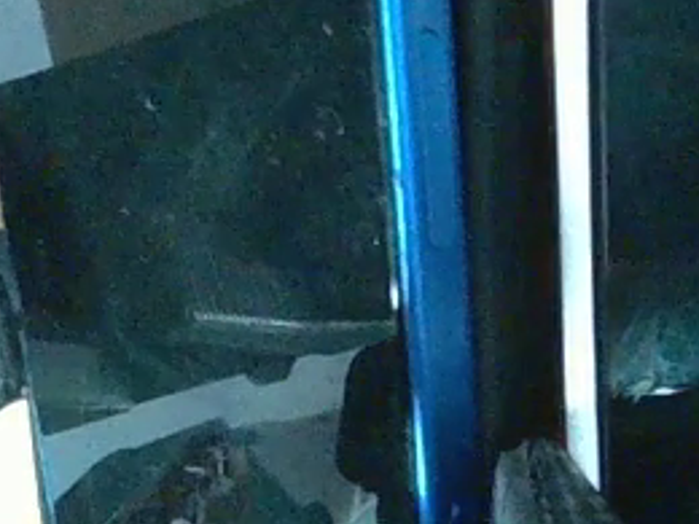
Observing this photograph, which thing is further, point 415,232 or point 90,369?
point 90,369

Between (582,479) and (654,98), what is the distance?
3.0cm

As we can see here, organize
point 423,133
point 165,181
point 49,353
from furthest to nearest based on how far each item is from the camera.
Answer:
1. point 49,353
2. point 165,181
3. point 423,133

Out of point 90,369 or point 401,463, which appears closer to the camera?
point 401,463

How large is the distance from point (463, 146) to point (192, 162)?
1.13 inches

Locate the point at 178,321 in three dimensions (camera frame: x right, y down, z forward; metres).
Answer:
(-0.017, 0.006, 0.108)

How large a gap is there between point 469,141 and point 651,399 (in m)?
0.024

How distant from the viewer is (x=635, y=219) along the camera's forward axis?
7.9 cm

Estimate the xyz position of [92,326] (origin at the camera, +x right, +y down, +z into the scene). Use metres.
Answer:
(-0.029, 0.007, 0.120)

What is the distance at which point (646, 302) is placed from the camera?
0.080m

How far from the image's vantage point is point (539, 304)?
92mm

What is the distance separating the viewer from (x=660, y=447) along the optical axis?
0.083 metres

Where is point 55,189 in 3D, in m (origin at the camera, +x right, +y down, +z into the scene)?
(-0.033, -0.008, 0.118)

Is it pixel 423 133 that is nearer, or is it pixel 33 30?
pixel 423 133

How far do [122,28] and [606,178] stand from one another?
5.1cm

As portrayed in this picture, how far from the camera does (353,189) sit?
86 mm

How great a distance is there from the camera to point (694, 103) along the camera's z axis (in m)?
0.073

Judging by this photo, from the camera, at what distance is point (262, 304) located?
0.098m

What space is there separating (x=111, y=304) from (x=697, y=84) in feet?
0.224

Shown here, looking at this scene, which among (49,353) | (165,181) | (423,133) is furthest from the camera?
(49,353)

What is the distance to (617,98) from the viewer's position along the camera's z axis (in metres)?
0.077

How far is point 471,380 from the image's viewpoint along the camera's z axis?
0.293 ft
